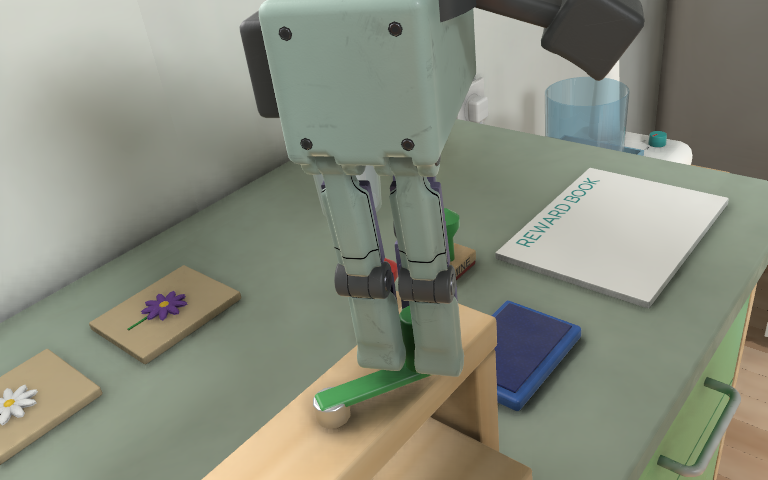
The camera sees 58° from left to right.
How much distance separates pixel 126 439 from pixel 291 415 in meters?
0.265

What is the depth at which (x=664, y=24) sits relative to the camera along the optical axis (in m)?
1.861

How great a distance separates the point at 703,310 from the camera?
576 mm

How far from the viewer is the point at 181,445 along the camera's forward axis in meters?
0.516

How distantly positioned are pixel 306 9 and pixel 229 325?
0.468 metres

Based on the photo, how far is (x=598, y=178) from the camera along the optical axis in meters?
0.767

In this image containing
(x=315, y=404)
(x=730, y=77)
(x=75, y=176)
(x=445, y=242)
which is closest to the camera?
(x=445, y=242)

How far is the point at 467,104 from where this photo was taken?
121.4 cm

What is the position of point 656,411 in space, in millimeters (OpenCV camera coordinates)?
(192, 121, 492)

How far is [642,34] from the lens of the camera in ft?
5.783

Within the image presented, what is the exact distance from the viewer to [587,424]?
48.9 cm

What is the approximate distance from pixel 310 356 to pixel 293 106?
15.35 inches

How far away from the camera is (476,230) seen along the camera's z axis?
720 millimetres

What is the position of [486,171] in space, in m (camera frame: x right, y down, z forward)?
(0.121, -0.081, 0.828)

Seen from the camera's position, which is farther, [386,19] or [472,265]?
[472,265]

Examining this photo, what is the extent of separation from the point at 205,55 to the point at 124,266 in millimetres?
253

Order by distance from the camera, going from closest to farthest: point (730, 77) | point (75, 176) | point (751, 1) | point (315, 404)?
1. point (315, 404)
2. point (75, 176)
3. point (751, 1)
4. point (730, 77)

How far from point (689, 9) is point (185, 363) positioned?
5.575 ft

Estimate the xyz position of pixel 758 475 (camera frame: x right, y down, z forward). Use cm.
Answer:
(68.9, 43.3, 128.7)

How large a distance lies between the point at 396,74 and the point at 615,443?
0.359 m

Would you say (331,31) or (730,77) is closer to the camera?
(331,31)

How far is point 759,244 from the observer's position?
0.644 meters

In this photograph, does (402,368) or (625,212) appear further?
(625,212)
